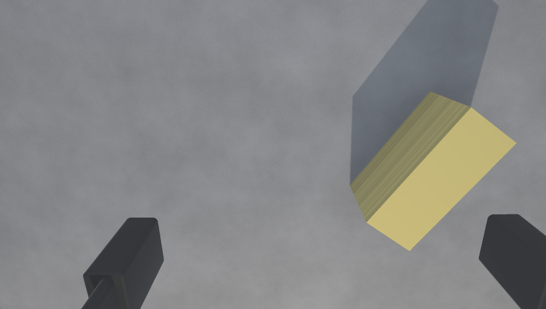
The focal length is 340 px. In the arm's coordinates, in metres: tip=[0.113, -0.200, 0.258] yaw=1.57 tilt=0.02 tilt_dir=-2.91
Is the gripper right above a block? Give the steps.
Block: at (427, 168)
Going straight down, the gripper lands at: (297, 118)
Error right in the image ~ 0.080 m
Error up in the image ~ -0.019 m
Image right, in the arm's axes = (cos(yaw), sin(yaw)) = (cos(1.57), sin(1.57)) = (0.001, 1.000)
Image up, in the arm's axes = (-sin(yaw), cos(yaw)) = (-1.000, 0.001)
Move = error right * image right + error up * image up = 0.080 * (0.001, 1.000) + (-0.019) * (-1.000, 0.001) = (0.019, 0.080) m
New position = tip + move = (0.113, -0.200) + (0.019, 0.080) = (0.132, -0.120) m
Distance to move = sqrt(0.019**2 + 0.080**2) = 0.082 m
Lined up (within 0.02 m)? 0.082 >= 0.02, so no
